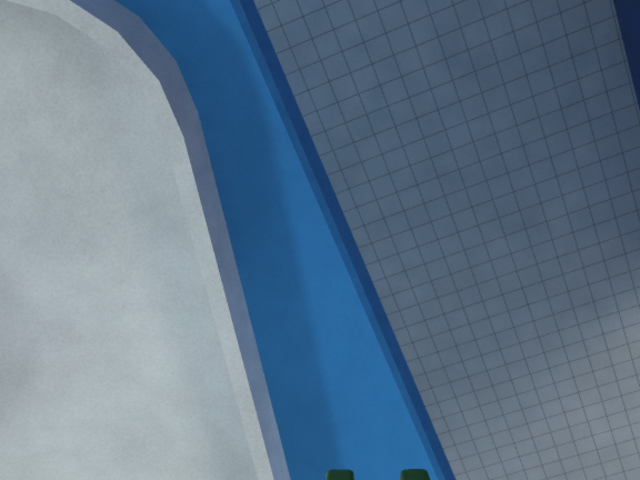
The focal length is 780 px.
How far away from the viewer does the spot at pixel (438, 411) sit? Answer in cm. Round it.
Close to 121 cm.
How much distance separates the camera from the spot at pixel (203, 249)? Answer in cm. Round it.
The depth is 20 cm.
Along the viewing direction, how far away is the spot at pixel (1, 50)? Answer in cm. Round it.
Looks like 20 cm.
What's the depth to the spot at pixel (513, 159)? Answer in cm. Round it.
104 cm or so.
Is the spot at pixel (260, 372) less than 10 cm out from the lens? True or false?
False.
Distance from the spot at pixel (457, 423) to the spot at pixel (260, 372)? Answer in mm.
1036 mm or so.
